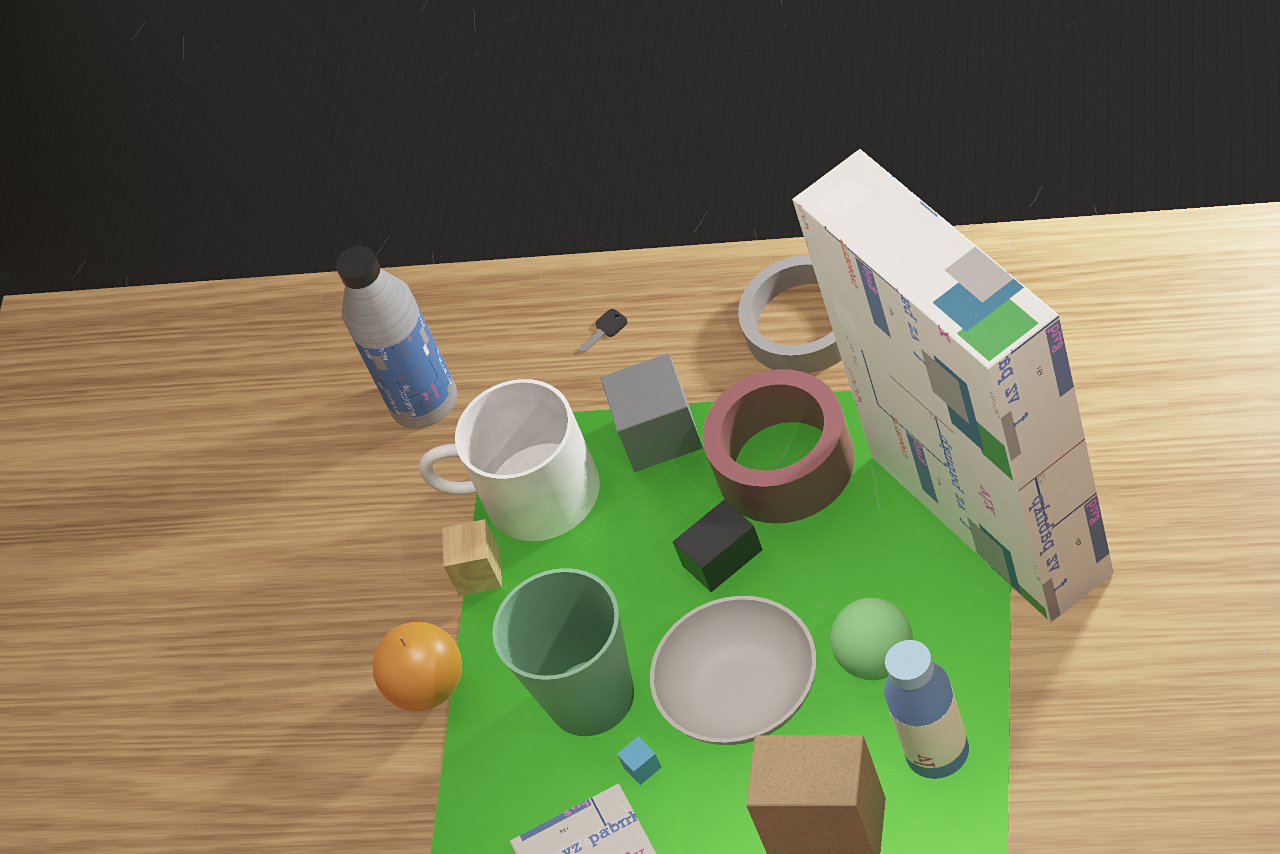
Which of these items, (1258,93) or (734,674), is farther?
(1258,93)

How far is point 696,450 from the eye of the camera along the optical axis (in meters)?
2.342

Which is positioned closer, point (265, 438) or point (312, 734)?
point (312, 734)

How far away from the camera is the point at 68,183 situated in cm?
400.6

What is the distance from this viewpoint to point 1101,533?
215.4 cm

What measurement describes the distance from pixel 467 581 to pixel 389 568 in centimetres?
7.6

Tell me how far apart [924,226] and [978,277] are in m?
0.057

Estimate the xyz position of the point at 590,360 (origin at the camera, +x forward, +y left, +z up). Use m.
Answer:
(2.418, 0.038, 0.051)

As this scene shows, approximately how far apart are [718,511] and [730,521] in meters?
0.013

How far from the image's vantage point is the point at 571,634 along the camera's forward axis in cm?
223.1

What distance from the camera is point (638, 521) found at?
2.318m

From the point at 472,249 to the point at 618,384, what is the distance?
1.477 metres

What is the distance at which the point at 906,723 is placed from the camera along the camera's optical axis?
2.082 metres

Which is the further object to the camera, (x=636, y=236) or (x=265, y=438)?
(x=636, y=236)

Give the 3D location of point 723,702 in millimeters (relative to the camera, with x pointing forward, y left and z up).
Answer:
(2206, -58, -192)

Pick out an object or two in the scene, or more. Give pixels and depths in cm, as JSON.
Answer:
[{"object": "block", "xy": [471, 557], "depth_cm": 228.4}, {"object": "bottle", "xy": [394, 341], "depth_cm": 233.5}]

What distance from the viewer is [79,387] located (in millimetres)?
2525

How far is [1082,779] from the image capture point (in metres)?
2.111
